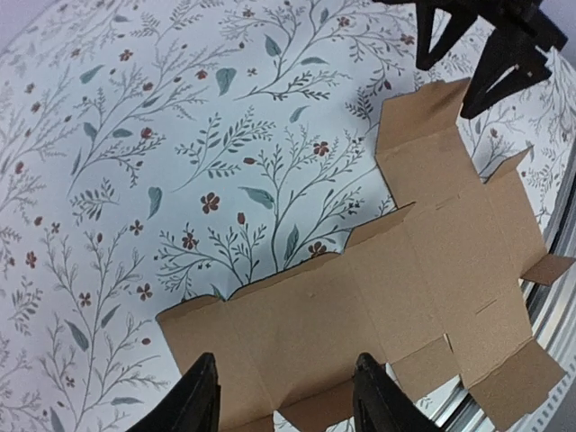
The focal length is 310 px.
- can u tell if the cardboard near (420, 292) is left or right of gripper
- right
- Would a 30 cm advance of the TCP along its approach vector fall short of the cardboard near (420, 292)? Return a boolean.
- false
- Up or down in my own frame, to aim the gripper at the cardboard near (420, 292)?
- down
